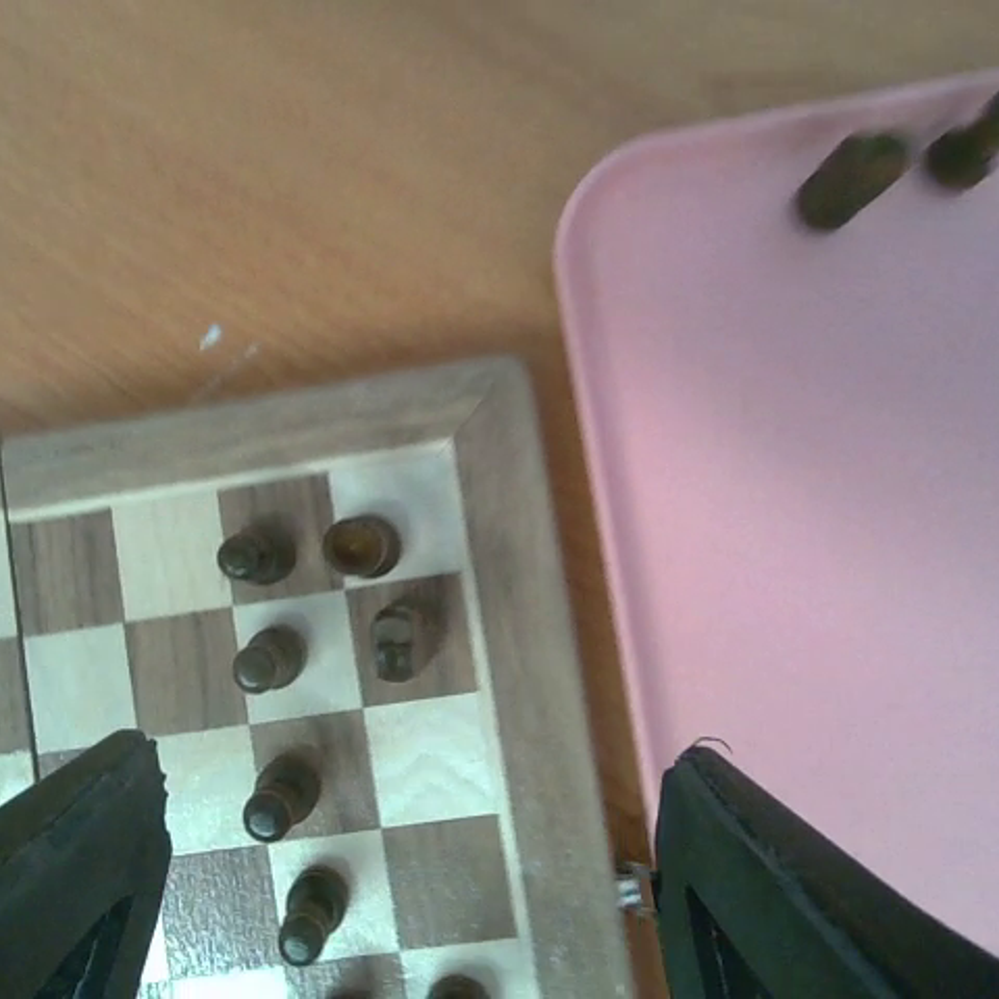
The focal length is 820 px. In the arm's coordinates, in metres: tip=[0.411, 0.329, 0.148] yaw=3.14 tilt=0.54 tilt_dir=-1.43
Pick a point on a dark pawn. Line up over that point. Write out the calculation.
Dark pawn: at (317, 900)
Where the gripper would land: (458, 668)
Offset right in the image ≈ -0.032 m
Offset up in the image ≈ -0.054 m
Image right, in the arm's axes = (cos(yaw), sin(yaw)) = (cos(3.14), sin(3.14)) = (-1.000, 0.002)
Image up, in the arm's axes = (-sin(yaw), cos(yaw)) = (-0.002, -1.000)
Move = offset right · image right + offset up · image up = -0.032 · (-1.000, 0.002) + (-0.054) · (-0.002, -1.000) = (0.032, 0.054) m
New position = tip + move = (0.411, 0.329) + (0.032, 0.054) = (0.443, 0.383) m
Distance to move = √(0.032² + 0.054²) = 0.063 m
Lined up before the move (within 0.02 m)? 0.063 ≥ 0.02, so no
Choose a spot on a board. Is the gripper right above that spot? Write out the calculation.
Board: at (17, 602)
Where the gripper would land: (458, 668)
Offset right in the image ≈ -0.117 m
Offset up in the image ≈ 0.015 m
Image right, in the arm's axes = (cos(yaw), sin(yaw)) = (cos(3.14), sin(3.14)) = (-1.000, 0.002)
Image up, in the arm's axes = (-sin(yaw), cos(yaw)) = (-0.002, -1.000)
Move = offset right · image right + offset up · image up = -0.117 · (-1.000, 0.002) + 0.015 · (-0.002, -1.000) = (0.117, -0.015) m
New position = tip + move = (0.411, 0.329) + (0.117, -0.015) = (0.528, 0.314) m
Distance to move = √(0.117² + (-0.015)²) = 0.118 m
Lined up (within 0.02 m)? 0.118 ≥ 0.02, so no
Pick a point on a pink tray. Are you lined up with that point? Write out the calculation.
Pink tray: at (827, 417)
Where the gripper would land: (458, 668)
Offset right in the image ≈ 0.102 m
Offset up in the image ≈ 0.068 m
Image right, in the arm's axes = (cos(yaw), sin(yaw)) = (cos(3.14), sin(3.14)) = (-1.000, 0.002)
Image up, in the arm's axes = (-sin(yaw), cos(yaw)) = (-0.002, -1.000)
Move = offset right · image right + offset up · image up = 0.102 · (-1.000, 0.002) + 0.068 · (-0.002, -1.000) = (-0.102, -0.068) m
New position = tip + move = (0.411, 0.329) + (-0.102, -0.068) = (0.309, 0.261) m
Distance to move = √((-0.102)² + (-0.068)²) = 0.123 m
Lined up (within 0.02 m)? 0.123 ≥ 0.02, so no
